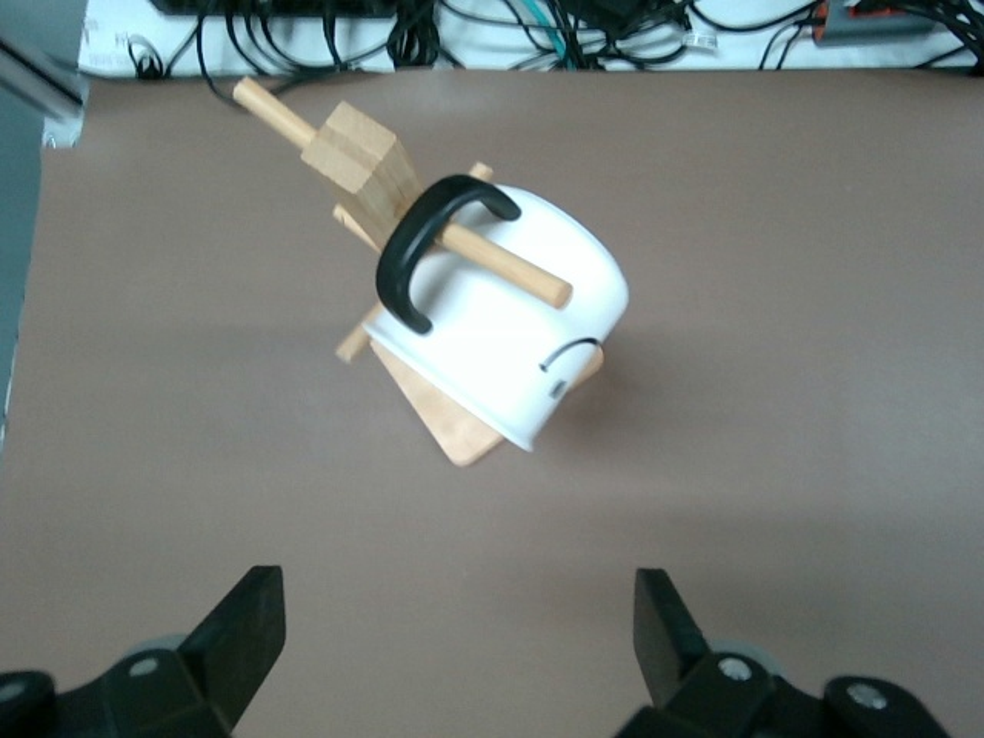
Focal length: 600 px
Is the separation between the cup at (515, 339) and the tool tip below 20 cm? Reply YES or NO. YES
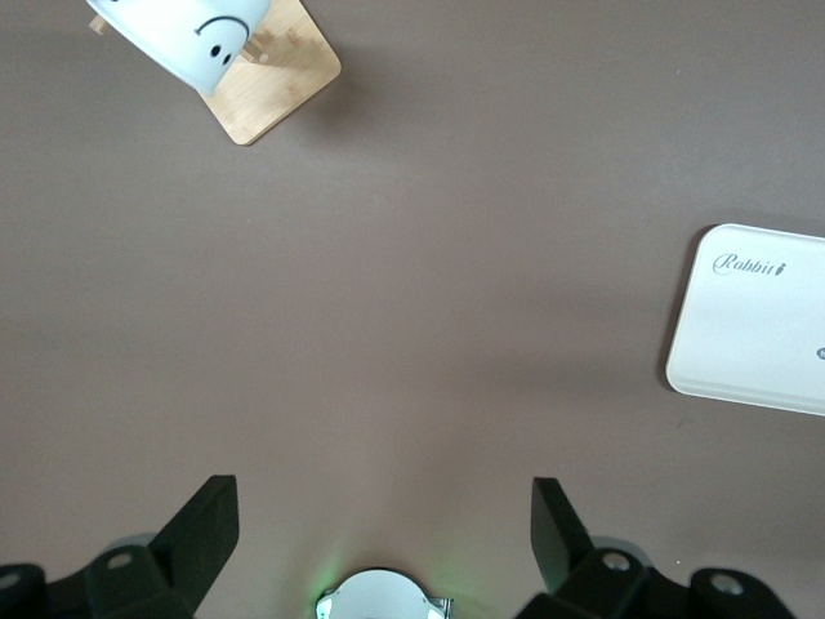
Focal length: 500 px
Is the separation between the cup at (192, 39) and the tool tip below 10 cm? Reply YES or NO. NO
